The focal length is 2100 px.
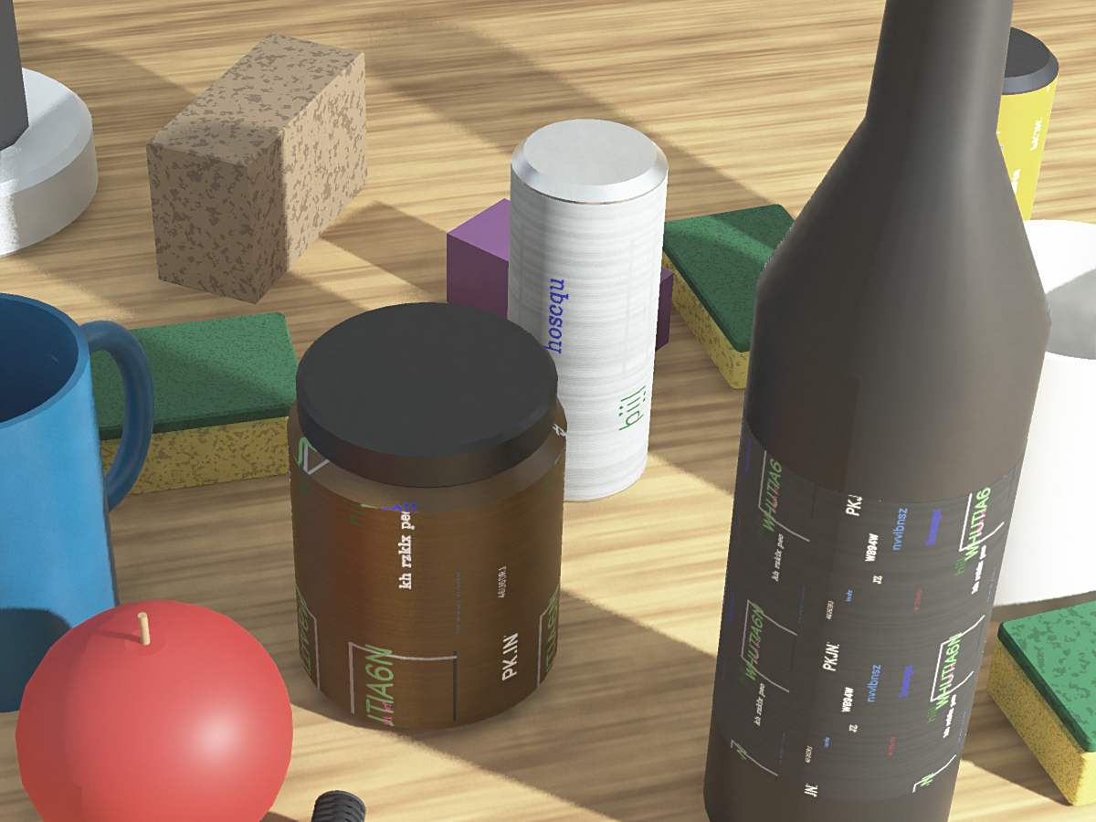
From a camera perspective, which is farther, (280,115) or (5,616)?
(280,115)

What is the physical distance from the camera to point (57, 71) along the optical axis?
1.023 metres

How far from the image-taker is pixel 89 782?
57.9 cm

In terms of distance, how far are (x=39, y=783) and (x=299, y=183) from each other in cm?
35.0

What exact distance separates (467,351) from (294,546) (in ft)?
0.276

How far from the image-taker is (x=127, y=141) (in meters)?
0.971

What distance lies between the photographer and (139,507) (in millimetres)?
758

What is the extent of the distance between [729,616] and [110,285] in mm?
378

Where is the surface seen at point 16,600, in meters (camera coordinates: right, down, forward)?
(-0.164, 0.059, 0.649)

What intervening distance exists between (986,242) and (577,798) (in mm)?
236

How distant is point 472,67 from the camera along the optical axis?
1.040m

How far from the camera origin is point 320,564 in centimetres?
64.2

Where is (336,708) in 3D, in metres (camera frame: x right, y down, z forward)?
(-0.068, 0.096, 0.680)

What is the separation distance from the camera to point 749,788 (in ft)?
2.017

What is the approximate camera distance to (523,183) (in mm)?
696

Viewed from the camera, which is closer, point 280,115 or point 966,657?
point 966,657

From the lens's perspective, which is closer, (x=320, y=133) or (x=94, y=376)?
(x=94, y=376)
